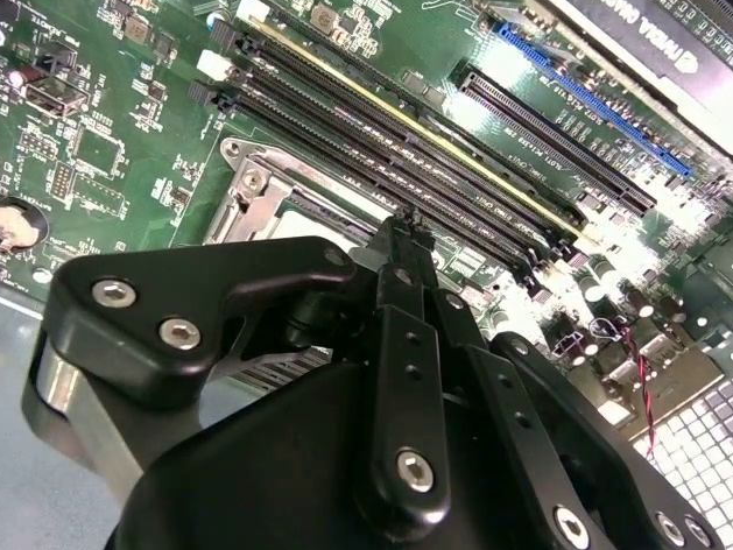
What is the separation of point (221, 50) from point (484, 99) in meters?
0.087

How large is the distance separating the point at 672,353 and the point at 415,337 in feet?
0.558

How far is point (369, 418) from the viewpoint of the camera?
0.234 feet

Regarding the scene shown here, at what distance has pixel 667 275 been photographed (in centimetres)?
20.2

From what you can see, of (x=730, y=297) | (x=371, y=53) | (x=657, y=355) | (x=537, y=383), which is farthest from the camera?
(x=657, y=355)

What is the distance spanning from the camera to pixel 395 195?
0.597 ft

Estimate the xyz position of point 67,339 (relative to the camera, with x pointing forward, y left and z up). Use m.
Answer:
(0.068, 0.044, -0.010)

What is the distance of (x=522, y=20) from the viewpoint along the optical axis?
10.4 centimetres

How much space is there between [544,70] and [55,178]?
19.3 centimetres

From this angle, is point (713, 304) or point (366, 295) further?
point (713, 304)

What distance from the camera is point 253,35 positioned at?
14.6 cm

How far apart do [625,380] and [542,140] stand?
12.5cm

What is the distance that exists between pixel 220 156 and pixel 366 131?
5.8cm

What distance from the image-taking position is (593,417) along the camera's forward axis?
100mm

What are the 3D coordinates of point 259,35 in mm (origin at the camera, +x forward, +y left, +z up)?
(147, 35, 77)

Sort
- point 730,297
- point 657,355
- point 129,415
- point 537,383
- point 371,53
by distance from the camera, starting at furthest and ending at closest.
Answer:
1. point 657,355
2. point 730,297
3. point 371,53
4. point 537,383
5. point 129,415

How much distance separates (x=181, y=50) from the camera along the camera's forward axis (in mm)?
158

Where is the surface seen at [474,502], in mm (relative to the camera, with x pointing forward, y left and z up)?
(71, -17, -35)

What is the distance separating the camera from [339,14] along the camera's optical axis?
0.151 metres

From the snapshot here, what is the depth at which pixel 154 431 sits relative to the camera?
0.067 m

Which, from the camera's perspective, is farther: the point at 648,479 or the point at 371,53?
the point at 371,53

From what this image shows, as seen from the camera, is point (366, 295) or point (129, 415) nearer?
point (129, 415)

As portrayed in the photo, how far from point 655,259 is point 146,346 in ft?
0.673
